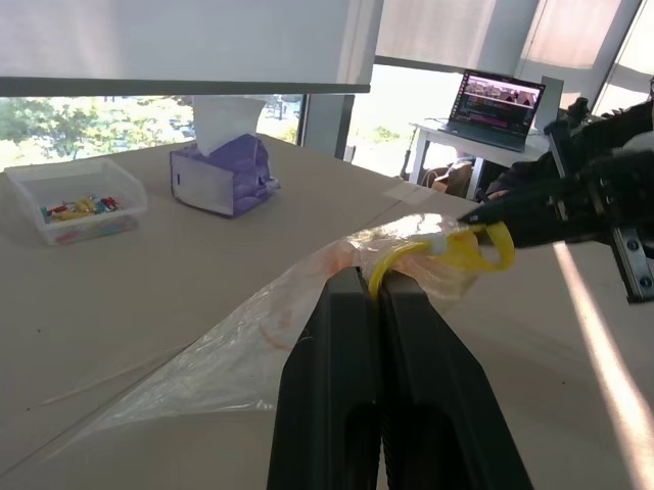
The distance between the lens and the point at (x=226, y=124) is 19.0 inches.
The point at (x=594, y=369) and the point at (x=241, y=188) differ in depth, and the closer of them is the point at (x=594, y=369).
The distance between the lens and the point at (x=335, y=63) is 49.2 inches.
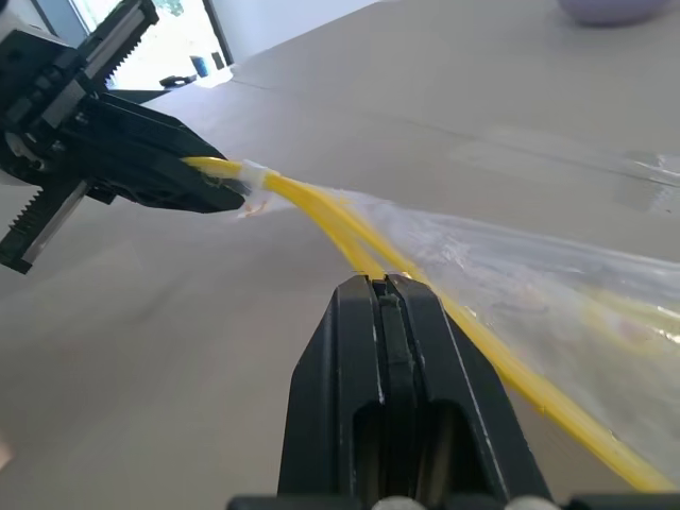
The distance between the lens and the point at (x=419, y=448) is 2.5 inches.
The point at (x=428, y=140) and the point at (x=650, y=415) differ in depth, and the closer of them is the point at (x=650, y=415).
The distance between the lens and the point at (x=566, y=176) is 9.6 inches.
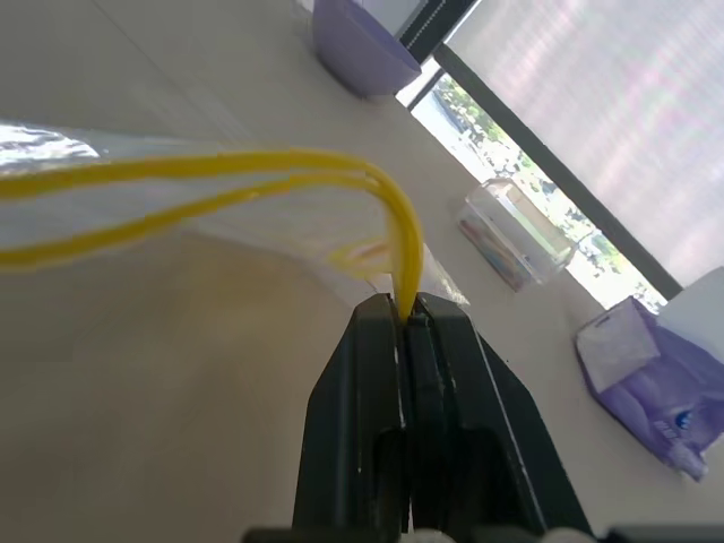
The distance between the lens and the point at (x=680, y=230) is 28.7 inches.
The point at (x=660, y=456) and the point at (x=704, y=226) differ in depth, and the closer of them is the point at (x=660, y=456).
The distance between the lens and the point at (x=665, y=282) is 30.1 inches.
